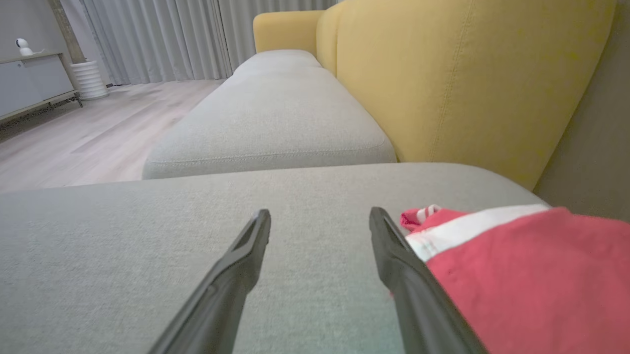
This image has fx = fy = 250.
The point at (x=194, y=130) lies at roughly 56.7 cm from the camera.
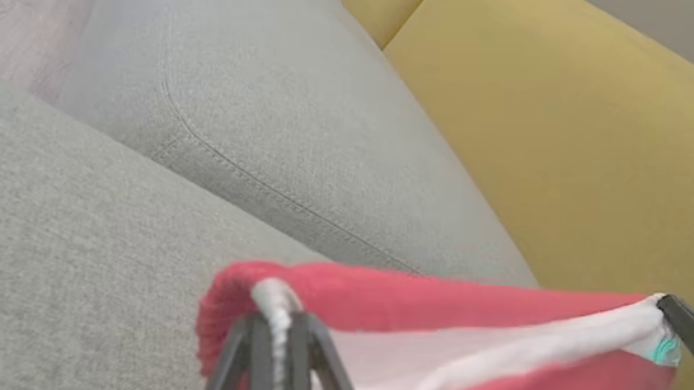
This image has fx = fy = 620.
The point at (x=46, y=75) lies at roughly 106.6 cm from the camera.
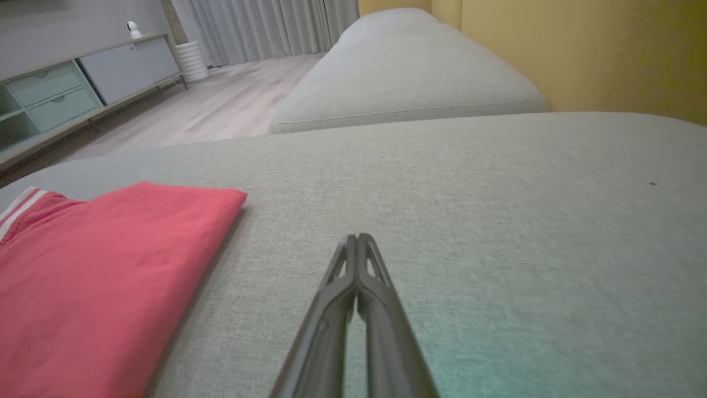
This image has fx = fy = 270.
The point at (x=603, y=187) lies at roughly 19.6 cm from the camera.
